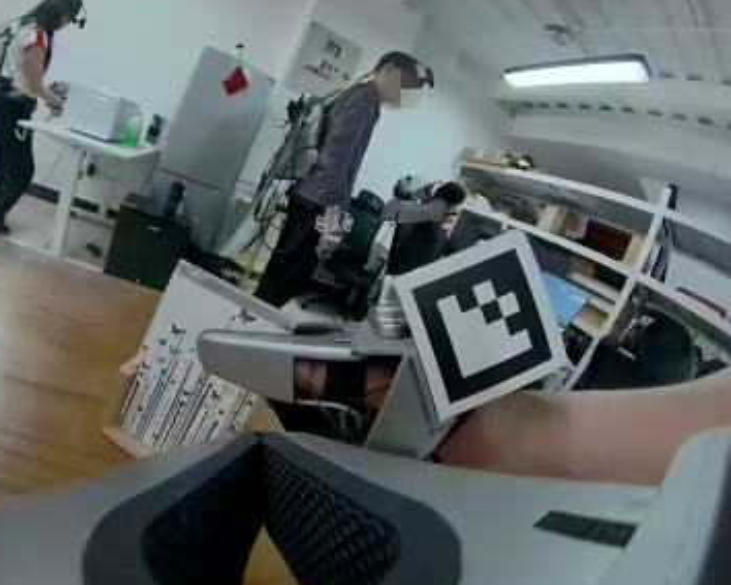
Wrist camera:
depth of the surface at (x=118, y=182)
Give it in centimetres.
182.7 cm
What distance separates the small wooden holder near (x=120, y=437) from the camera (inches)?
6.8 in
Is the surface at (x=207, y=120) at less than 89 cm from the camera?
no
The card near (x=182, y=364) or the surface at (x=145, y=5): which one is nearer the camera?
the card near (x=182, y=364)
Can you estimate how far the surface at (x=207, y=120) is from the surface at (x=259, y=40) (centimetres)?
104.8 cm
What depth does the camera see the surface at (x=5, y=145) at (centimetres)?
84.5 cm
